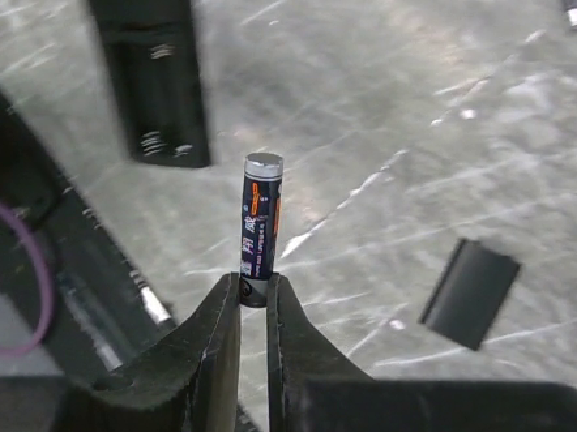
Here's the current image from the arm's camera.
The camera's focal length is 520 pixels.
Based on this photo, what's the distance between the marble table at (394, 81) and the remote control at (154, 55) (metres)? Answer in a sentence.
The marble table at (394, 81) and the remote control at (154, 55) are 0.194m apart.

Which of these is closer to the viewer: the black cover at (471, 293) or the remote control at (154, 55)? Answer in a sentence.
Of the two, the black cover at (471, 293) and the remote control at (154, 55), the one nearest the camera is the remote control.

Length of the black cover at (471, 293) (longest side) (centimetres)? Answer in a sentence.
In real life, the black cover at (471, 293) is about 6.2cm long.

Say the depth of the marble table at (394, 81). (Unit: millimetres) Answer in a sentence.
The camera is separated from the marble table at (394, 81) by 327mm.

